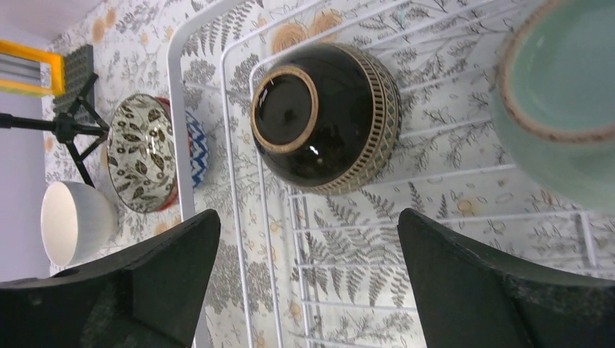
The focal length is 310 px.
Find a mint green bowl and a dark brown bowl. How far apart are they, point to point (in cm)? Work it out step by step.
Mint green bowl: pixel (566, 102), depth ≈ 10.4 cm
Dark brown bowl: pixel (326, 116), depth ≈ 18.0 cm
Gap in the image plane ≈ 7.8 cm
Depth gap = 18.0 - 10.4 = 7.6 cm
Straight-line distance = √(gap in the image plane² + depth gap²) = √(7.8² + 7.6²) = 10.9 cm
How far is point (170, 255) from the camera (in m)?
0.098
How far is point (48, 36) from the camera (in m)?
0.567
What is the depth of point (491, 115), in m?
0.207
